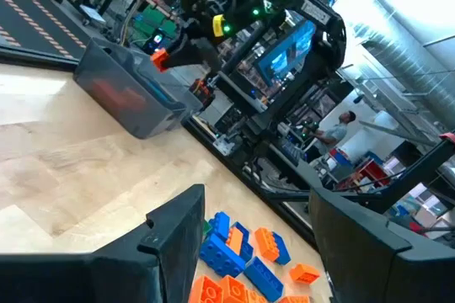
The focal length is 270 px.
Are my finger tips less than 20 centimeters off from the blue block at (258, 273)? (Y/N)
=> N
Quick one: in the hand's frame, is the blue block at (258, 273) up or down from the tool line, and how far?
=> down 26.2 centimeters
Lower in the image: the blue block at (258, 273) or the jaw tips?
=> the blue block at (258, 273)
